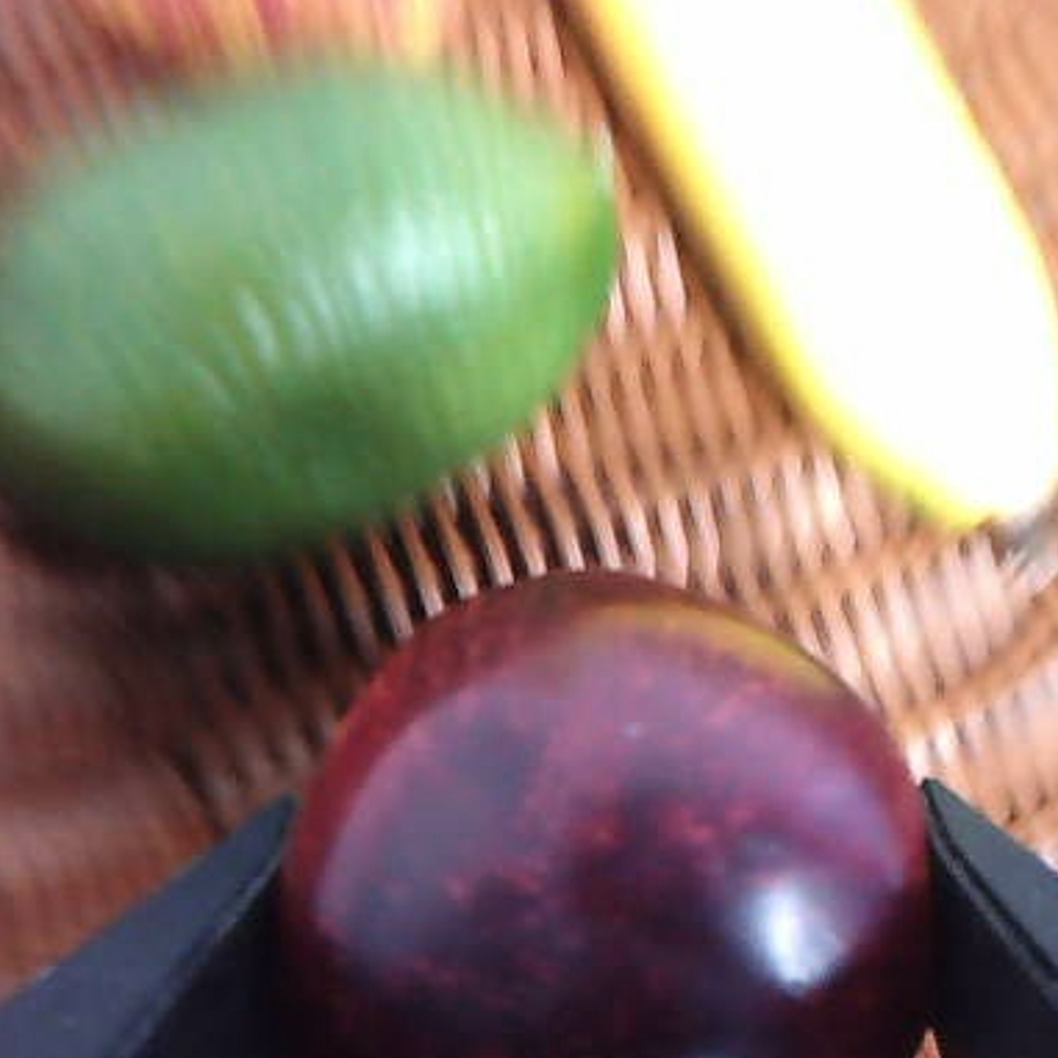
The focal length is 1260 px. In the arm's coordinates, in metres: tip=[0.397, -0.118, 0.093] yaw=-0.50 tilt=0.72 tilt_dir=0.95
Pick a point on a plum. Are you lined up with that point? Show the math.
Plum: pixel (606, 884)
Going straight down, the gripper lands at: (622, 826)
Error right in the picture ≈ -0.005 m
Error up in the picture ≈ -0.007 m
Picture right, in the arm's axes = (cos(yaw), sin(yaw)) = (cos(-0.50), sin(-0.50)) = (0.878, -0.479)
Picture up, in the arm's axes = (-sin(yaw), cos(yaw)) = (0.479, 0.878)
Move = error right × picture right + error up × picture up = -0.005 × (0.878, -0.479) + (-0.007) × (0.479, 0.878) = (-0.008, -0.004) m
Target = tip + move = (0.397, -0.118) + (-0.008, -0.004) = (0.389, -0.122) m
Length of the move = √((-0.008)² + (-0.004)²) = 0.009 m
Lined up (within 0.02 m)? 0.009 < 0.02, so yes
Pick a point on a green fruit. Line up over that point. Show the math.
Green fruit: pixel (287, 301)
Going straight down, the gripper lands at: (622, 826)
Error right in the picture ≈ -0.037 m
Error up in the picture ≈ 0.057 m
Picture right, in the arm's axes = (cos(yaw), sin(yaw)) = (cos(-0.50), sin(-0.50)) = (0.878, -0.479)
Picture up, in the arm's axes = (-sin(yaw), cos(yaw)) = (0.479, 0.878)
Move = error right × picture right + error up × picture up = -0.037 × (0.878, -0.479) + 0.057 × (0.479, 0.878) = (-0.005, 0.068) m
Target = tip + move = (0.397, -0.118) + (-0.005, 0.068) = (0.392, -0.050) m
Length of the move = √((-0.005)² + 0.068²) = 0.068 m
Lined up before the move (within 0.02 m)? 0.068 ≥ 0.02, so no
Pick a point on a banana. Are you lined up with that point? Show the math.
Banana: pixel (815, 190)
Going straight down, the gripper lands at: (622, 826)
Error right in the picture ≈ 0.028 m
Error up in the picture ≈ 0.085 m
Picture right, in the arm's axes = (cos(yaw), sin(yaw)) = (cos(-0.50), sin(-0.50)) = (0.878, -0.479)
Picture up, in the arm's axes = (-sin(yaw), cos(yaw)) = (0.479, 0.878)
Move = error right × picture right + error up × picture up = 0.028 × (0.878, -0.479) + 0.085 × (0.479, 0.878) = (0.065, 0.061) m
Target = tip + move = (0.397, -0.118) + (0.065, 0.061) = (0.462, -0.057) m
Length of the move = √(0.065² + 0.061²) = 0.089 m
Lined up (within 0.02 m)? 0.089 ≥ 0.02, so no
